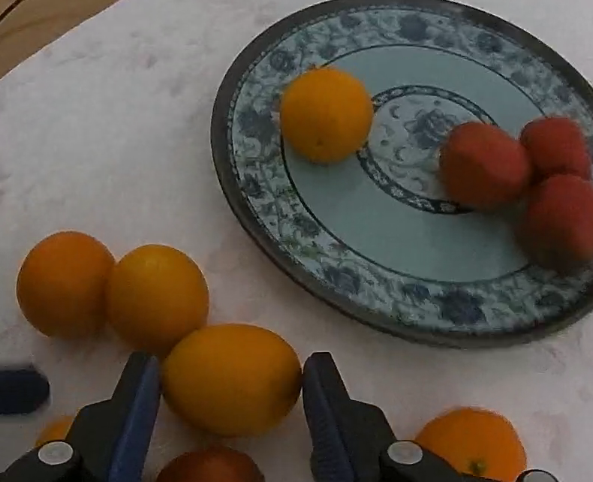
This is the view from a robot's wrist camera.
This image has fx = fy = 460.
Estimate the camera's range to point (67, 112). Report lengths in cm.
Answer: 20.3 cm
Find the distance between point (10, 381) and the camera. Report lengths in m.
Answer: 0.115 m
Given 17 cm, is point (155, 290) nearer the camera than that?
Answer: yes
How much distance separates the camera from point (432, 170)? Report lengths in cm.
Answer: 17.3 cm
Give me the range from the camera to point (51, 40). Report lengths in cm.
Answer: 23.9 cm
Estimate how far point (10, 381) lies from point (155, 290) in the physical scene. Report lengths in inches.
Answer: 2.2 in
